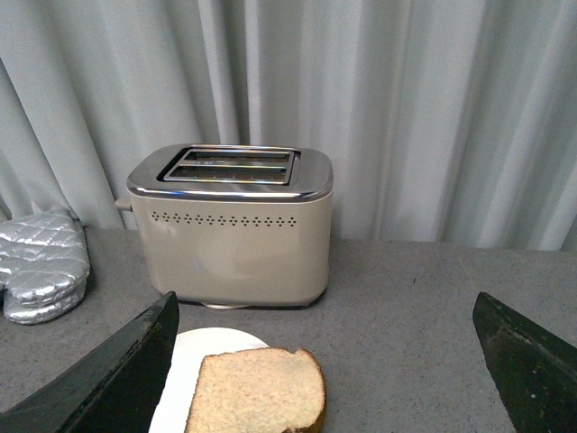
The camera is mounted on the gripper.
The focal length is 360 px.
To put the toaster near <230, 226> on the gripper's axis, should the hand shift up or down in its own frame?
down

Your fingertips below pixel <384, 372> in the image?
no

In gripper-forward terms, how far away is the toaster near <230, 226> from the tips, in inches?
11.1 inches

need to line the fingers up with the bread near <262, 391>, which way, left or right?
left

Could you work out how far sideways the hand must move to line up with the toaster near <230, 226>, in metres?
0.077 metres left

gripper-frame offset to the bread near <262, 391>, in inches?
1.4 inches left, 10.1 inches down, 5.9 inches forward

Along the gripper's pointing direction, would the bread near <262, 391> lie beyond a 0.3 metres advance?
no

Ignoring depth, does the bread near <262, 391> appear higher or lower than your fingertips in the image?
lower

